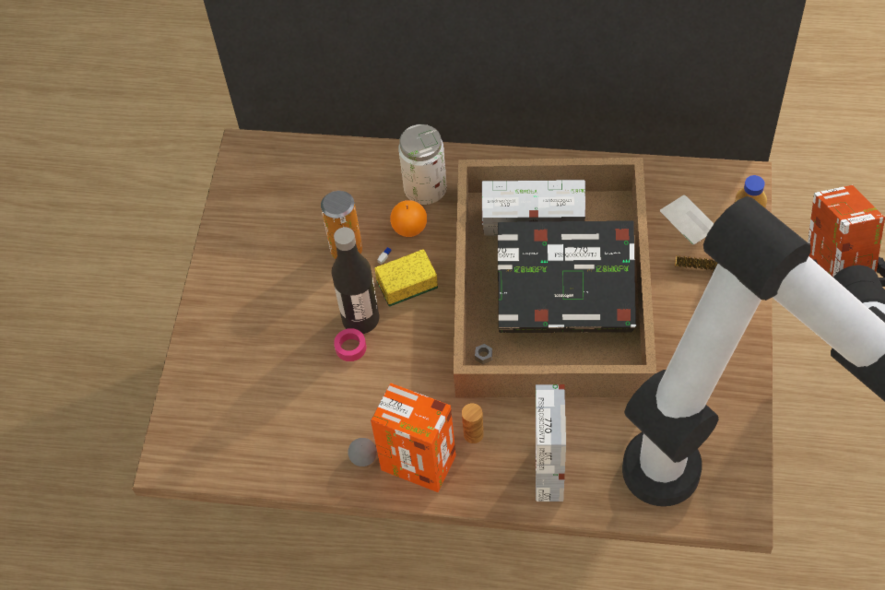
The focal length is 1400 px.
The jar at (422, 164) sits 2.24 metres from the camera.
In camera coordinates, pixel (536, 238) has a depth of 2.15 metres.
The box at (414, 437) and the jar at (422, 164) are 0.51 metres apart.
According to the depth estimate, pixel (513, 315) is 2.13 metres from the camera.
